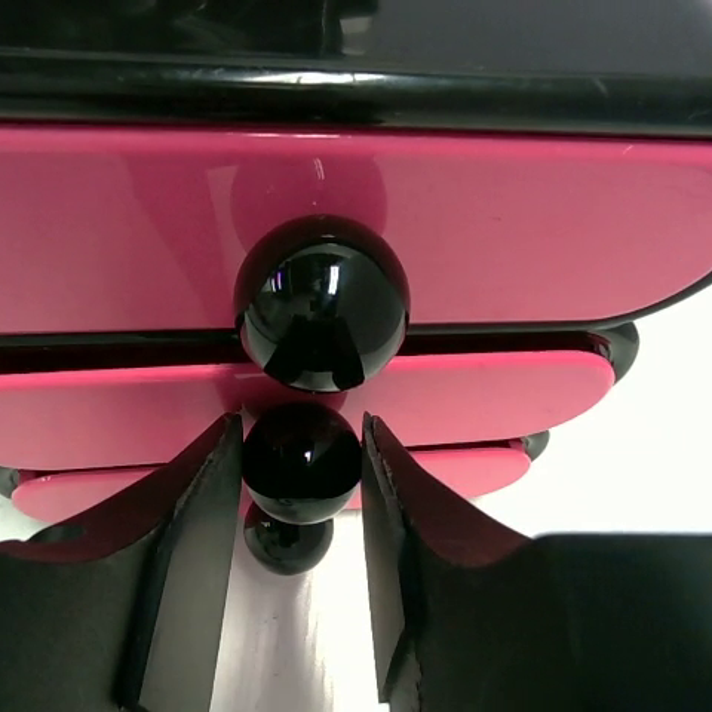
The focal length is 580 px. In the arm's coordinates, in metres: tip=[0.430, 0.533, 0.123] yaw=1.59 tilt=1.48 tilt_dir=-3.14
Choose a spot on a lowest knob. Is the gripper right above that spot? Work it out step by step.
Lowest knob: pixel (287, 542)
Where the gripper would land: (302, 429)
Offset right in the picture: about 0.002 m
Offset up in the picture: about -0.015 m
Picture right, in the arm's axes = (cos(yaw), sin(yaw)) = (cos(1.59), sin(1.59)) = (-0.019, 1.000)
Picture up, in the arm's axes = (-sin(yaw), cos(yaw)) = (-1.000, -0.019)
Move = offset right * picture right + offset up * picture up = 0.002 * (-0.019, 1.000) + (-0.015) * (-1.000, -0.019) = (0.015, 0.002) m
Target = tip + move = (0.430, 0.533) + (0.015, 0.002) = (0.445, 0.535) m
Length of the move = sqrt(0.015^2 + 0.002^2) = 0.015 m
Lined up (within 0.02 m)? 0.015 < 0.02, so yes
